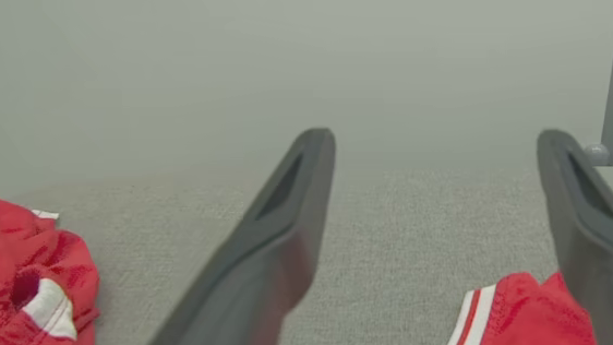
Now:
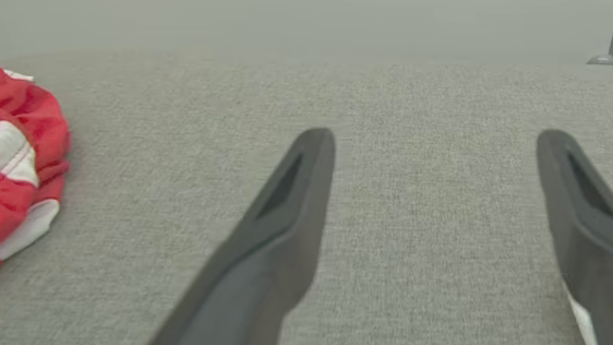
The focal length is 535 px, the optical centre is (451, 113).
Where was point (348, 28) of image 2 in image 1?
[350, 132]
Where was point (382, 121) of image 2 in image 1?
[389, 246]
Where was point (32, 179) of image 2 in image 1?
[71, 334]
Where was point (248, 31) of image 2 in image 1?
[253, 139]
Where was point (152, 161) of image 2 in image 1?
[176, 301]
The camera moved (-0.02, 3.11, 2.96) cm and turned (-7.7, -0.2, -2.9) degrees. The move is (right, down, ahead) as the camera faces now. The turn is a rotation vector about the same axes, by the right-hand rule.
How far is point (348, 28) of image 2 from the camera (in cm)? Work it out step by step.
In image 1: (350, 132)
Lens distortion: small
Without the rotation = (350, 132) rotated by (7.7, 0.2, 2.9) degrees = (352, 55)
Shift in y = 55 - 28 = 27 px
Pixels from centre = 55 - 113 = -58 px
Depth = (focal length * move down - pixels from centre * move ahead) / shift = (535 * 3.11 - (-58) * 2.96) / 27 = (1663.85 - (-171.68)) / 27 = 1835.53 / 27 = 68.0 cm
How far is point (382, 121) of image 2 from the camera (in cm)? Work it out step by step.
In image 1: (389, 246)
Lens distortion: small
Without the rotation = (389, 246) rotated by (7.7, 0.2, 2.9) degrees = (388, 169)
Shift in y = 169 - 121 = 48 px
Pixels from centre = 169 - 113 = 56 px
Depth = (focal length * move down - pixels from centre * move ahead) / shift = (535 * 3.11 - 56 * 2.96) / 48 = (1663.85 - 165.76) / 48 = 1498.09 / 48 = 31.2 cm
